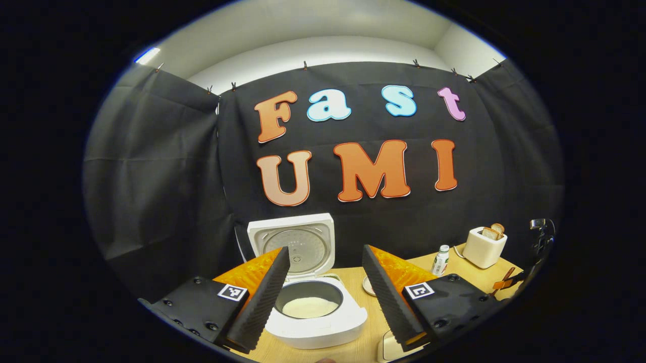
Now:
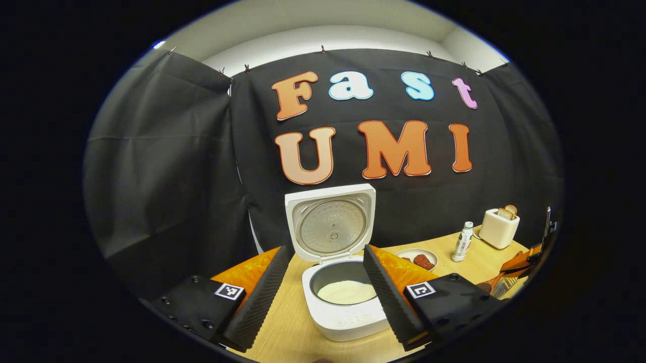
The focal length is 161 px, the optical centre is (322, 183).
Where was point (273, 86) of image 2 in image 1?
[256, 107]
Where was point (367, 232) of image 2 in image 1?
[330, 256]
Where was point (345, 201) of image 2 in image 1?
[303, 230]
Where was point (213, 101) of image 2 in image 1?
[201, 121]
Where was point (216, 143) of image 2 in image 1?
[203, 164]
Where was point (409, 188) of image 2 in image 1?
[387, 209]
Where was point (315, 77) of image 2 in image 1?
[294, 97]
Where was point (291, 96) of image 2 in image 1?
[272, 118]
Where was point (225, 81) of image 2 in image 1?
[213, 100]
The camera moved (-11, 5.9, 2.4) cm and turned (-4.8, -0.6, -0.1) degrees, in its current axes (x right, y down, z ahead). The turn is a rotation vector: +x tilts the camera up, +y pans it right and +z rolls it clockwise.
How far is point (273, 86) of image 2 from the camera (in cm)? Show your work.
Same point in image 1: (256, 107)
Lens distortion: too large to triangulate
Depth by eye ≈ 81.3 cm
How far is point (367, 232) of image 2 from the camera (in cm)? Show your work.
Same point in image 1: (330, 256)
Lens distortion: too large to triangulate
Depth by eye ≈ 46.6 cm
